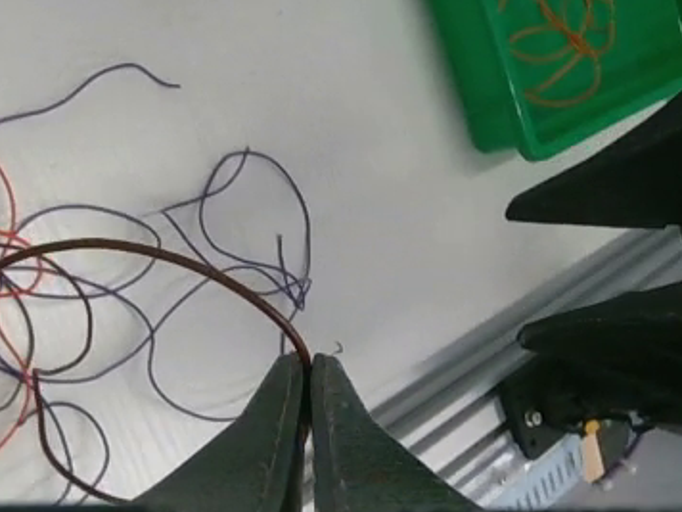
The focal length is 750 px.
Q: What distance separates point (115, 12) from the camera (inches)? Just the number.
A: 16.9
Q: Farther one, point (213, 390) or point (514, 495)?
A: point (514, 495)
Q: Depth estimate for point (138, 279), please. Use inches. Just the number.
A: 16.7
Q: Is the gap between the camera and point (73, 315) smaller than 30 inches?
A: Yes.
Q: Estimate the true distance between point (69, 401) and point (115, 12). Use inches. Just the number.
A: 8.7
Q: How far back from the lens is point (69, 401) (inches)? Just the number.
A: 15.6
